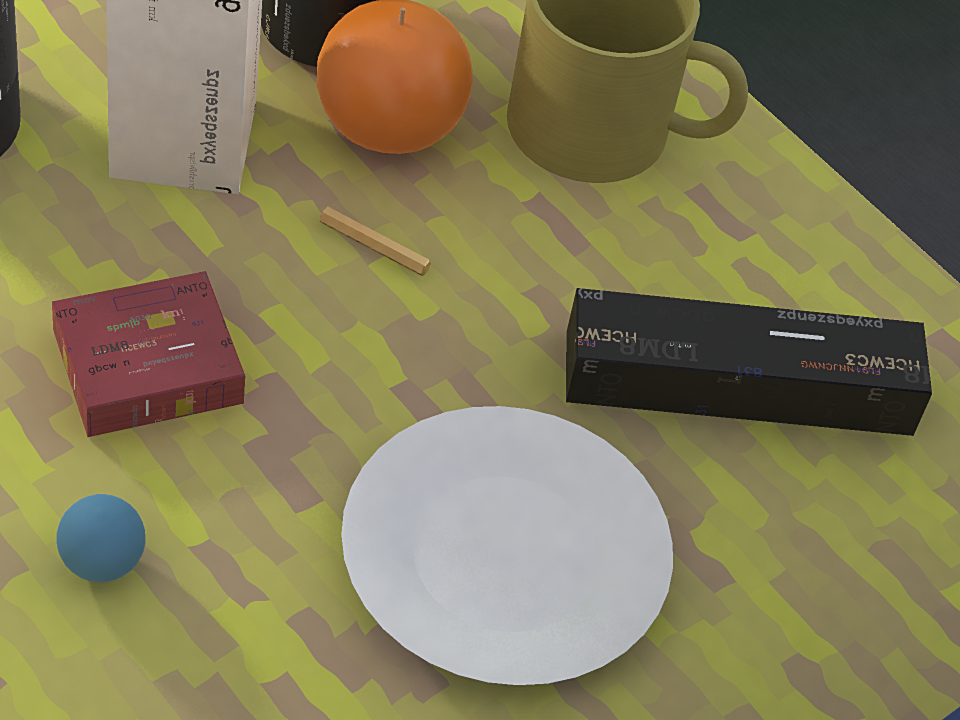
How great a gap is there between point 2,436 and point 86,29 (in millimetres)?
281

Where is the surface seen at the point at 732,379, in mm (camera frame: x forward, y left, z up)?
(1115, -124, -10)

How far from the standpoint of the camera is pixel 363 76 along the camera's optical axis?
117.1 centimetres

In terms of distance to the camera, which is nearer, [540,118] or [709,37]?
[540,118]

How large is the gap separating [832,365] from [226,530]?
308 mm

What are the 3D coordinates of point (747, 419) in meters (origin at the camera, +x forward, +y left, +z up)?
(1.140, -0.134, -0.030)

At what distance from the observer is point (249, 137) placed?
4.007ft

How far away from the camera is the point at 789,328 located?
1.13m

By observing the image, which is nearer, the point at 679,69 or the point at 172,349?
the point at 172,349

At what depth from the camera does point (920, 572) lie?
109.5 centimetres

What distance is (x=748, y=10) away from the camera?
2.63 metres

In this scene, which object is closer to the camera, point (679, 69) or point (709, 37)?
point (679, 69)

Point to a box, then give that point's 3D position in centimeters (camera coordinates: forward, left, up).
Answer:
(746, 362), at (111.6, -13.1, -0.1)

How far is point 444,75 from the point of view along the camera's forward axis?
3.865 ft

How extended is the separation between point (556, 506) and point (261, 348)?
0.17 m

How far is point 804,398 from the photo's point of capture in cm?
112.5

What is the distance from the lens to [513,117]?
4.056ft

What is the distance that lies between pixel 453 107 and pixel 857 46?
1.51 m
